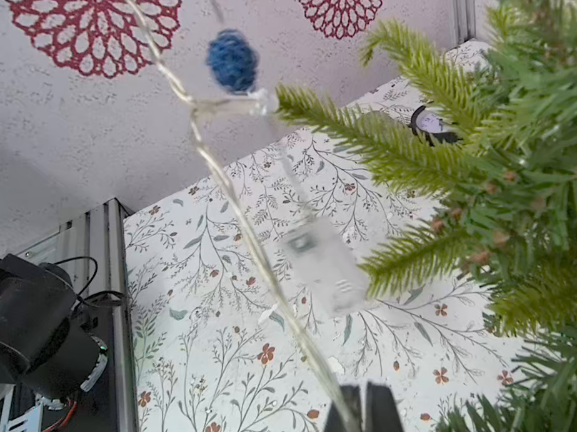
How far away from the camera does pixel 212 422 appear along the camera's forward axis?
437 mm

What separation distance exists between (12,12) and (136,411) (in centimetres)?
49.3

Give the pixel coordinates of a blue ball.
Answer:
(231,60)

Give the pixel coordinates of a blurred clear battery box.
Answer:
(327,271)

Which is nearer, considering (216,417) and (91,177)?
(216,417)

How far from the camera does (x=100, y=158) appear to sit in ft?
2.43

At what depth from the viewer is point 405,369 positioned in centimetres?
39.3

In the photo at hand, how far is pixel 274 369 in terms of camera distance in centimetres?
44.8

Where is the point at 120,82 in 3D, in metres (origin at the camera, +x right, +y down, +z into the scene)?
(-0.249, -0.195, 0.683)

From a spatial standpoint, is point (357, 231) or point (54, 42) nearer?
point (357, 231)

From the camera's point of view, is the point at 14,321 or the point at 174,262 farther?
the point at 174,262

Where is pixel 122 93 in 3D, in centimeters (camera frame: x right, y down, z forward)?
(-25.0, -18.2, 69.5)

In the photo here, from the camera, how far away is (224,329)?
507 mm

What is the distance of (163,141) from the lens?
75.5 centimetres

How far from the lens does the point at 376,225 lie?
20.76 inches

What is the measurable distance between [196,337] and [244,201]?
0.20m

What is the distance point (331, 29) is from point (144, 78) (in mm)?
324

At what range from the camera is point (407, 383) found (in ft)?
1.26

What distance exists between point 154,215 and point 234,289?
0.777 ft
